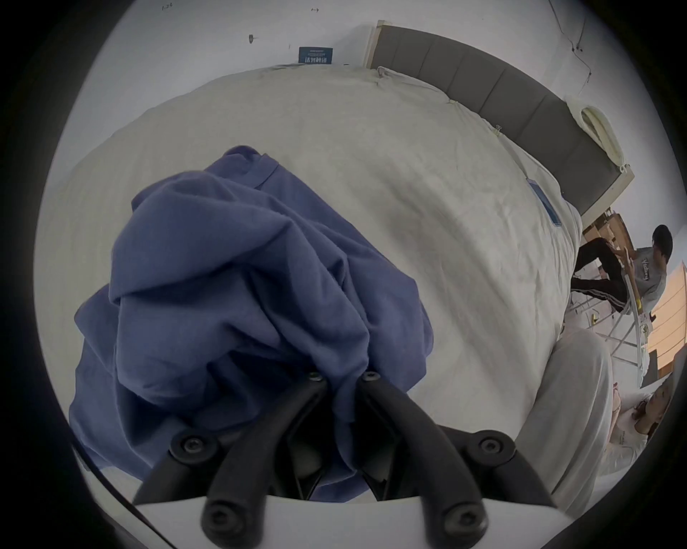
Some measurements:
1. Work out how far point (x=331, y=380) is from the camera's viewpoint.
Close to 9.1 centimetres.
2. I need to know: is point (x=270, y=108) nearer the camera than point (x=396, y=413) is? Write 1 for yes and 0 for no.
0
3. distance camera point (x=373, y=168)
21.9 centimetres from the camera.
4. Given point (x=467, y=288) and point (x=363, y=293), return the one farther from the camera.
Point (x=467, y=288).
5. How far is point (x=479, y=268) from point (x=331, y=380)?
It's about 19.2 centimetres.
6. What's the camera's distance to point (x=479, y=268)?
Looks like 18.9 centimetres.
